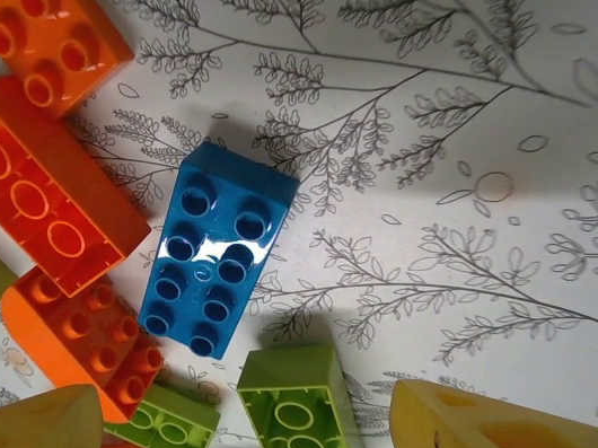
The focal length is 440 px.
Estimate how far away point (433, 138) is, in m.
0.116
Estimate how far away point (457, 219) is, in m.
0.124
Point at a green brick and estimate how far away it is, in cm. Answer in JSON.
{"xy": [173, 425], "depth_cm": 18.9}
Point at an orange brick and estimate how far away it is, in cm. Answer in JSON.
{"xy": [40, 19], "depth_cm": 11.8}
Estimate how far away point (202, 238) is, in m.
0.126
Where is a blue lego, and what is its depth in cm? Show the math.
Position in the image: (230, 203)
Opposite edges: (163, 230), (260, 272)
Size in pixels = √((260 - 163)² + (272 - 230)²) = 106 px
Actual size ≈ 3.0 cm
Distance from the camera = focal length × actual size / size in pixels = 440 × 3.0 / 106 = 12.5 cm
